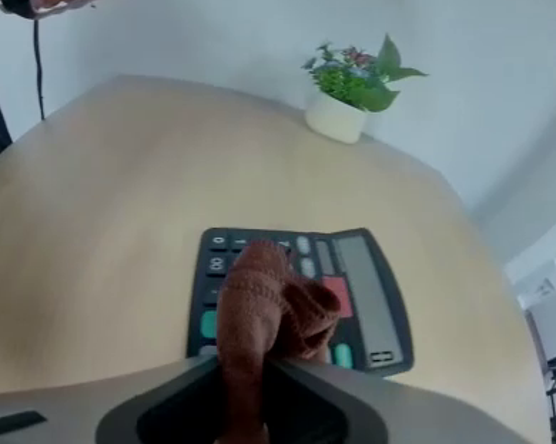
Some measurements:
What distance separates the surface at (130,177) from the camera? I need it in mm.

about 194 millimetres

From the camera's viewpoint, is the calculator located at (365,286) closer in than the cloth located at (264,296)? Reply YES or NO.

NO

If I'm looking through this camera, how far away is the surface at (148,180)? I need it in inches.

about 7.9 inches

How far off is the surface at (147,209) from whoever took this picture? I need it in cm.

about 17.5 centimetres

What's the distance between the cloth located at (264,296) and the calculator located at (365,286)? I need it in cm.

about 9.0 centimetres

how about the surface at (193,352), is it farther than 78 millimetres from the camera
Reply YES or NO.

YES

